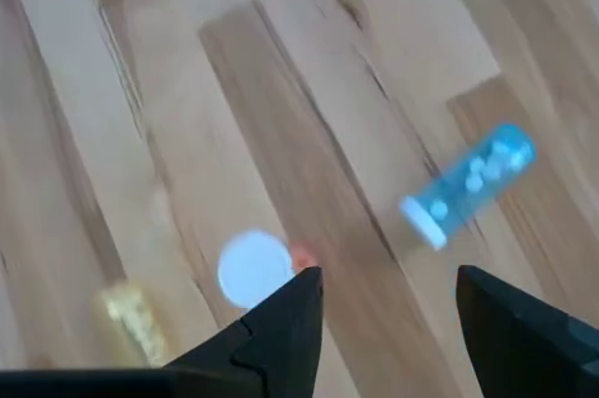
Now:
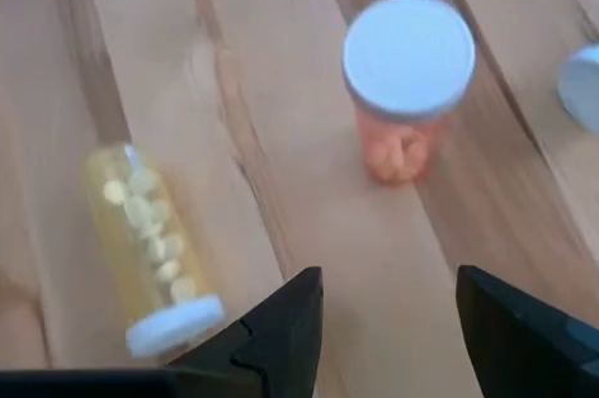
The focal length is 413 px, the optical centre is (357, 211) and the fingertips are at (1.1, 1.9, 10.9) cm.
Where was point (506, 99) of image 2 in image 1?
[372, 222]
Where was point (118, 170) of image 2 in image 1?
[117, 296]
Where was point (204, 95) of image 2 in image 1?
[166, 231]
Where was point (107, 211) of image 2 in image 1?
[113, 324]
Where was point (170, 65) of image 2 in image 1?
[141, 211]
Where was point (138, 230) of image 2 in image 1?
[134, 333]
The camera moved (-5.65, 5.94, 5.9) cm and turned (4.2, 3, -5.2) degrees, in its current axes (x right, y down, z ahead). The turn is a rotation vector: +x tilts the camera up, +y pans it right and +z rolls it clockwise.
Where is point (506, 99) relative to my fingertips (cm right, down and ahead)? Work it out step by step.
Match in image 1: (372, 222)
Lens distortion: small
Corrected for the turn = (372, 222) rotated by (-4.2, -3, 5.2) degrees = (348, 253)
Parallax in x = 348 − 506 = -158 px
Pixels from centre = 348 − 357 = -9 px
Depth = (focal length × move right − pixels from centre × move ahead) / parallax = (413 × (-5.65) − (-9) × 5.9) / (-158) = (-2333.45 − (-53.1)) / (-158) = -2280.35 / (-158) = 14.4 cm
Right of the camera = (x − centre x) × depth / focal length = (506 − 357) × 14.4 / 413 = 5.2 cm
Down from the camera = (y − centre y) × depth / focal length = (99 − 211) × 14.4 / 413 = -3.9 cm
From the fingertips = (right, down, depth) − fingertips = (5.2, -3.9, 14.4) − (1.1, 1.9, 10.9) = (4.1, -5.8, 3.5) cm
Would the fingertips close on that exact spot? no
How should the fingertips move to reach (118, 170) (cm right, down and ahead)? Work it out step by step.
Match in image 1: (117, 296)
Lens distortion: small
Corrected for the turn = (117, 296) rotated by (-4.2, -3, 5.2) degrees = (74, 307)
Parallax in y = 307 − 170 = 137 px
Pixels from centre = 307 − 211 = 96 px
Depth = (focal length × move down − pixels from centre × move ahead) / parallax = (413 × 5.94 − 96 × 5.9) / 137 = (2453.22 − 566.4) / 137 = 1886.82 / 137 = 13.8 cm
Right of the camera = (x − centre x) × depth / focal length = (118 − 357) × 13.8 / 413 = -8.0 cm
Down from the camera = (y − centre y) × depth / focal length = (170 − 211) × 13.8 / 413 = -1.4 cm
From the fingertips = (right, down, depth) − fingertips = (-8.0, -1.4, 13.8) − (1.1, 1.9, 10.9) = (-9.1, -3.3, 2.9) cm
Would the fingertips close on that exact spot? no
